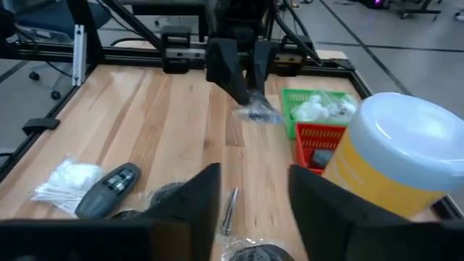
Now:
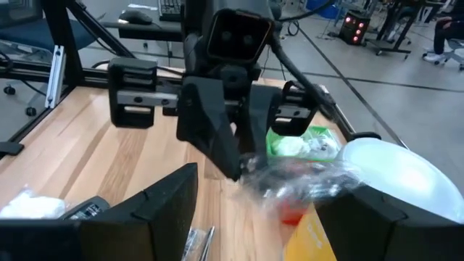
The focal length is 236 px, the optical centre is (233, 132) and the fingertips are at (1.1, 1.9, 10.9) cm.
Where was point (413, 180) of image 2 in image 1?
[430, 127]
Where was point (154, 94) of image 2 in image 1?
[190, 50]
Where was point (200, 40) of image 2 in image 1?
[219, 5]
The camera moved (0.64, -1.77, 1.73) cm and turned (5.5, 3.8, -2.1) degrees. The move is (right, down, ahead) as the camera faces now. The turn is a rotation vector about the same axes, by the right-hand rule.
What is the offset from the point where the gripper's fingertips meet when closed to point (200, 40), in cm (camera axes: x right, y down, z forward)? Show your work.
In image 1: (219, 5)
Lens distortion: small
Without the rotation = (219, 5) rotated by (-5.5, -3.8, 2.1) degrees = (208, 32)
Parallax in x = 208 - 200 = 8 px, too small to triangulate
Depth by eye ≈ 20.8 cm
Right of the camera = (x - centre x) · depth / focal length = (200 - 233) · 20.8 / 236 = -2.9 cm
Down from the camera = (y - centre y) · depth / focal length = (40 - 132) · 20.8 / 236 = -8.1 cm
From the fingertips = (right, down, depth) - fingertips = (-2.9, -8.1, 20.8) - (1.1, 1.9, 10.9) = (-4.0, -10.0, 9.9) cm
Between the fingers? no
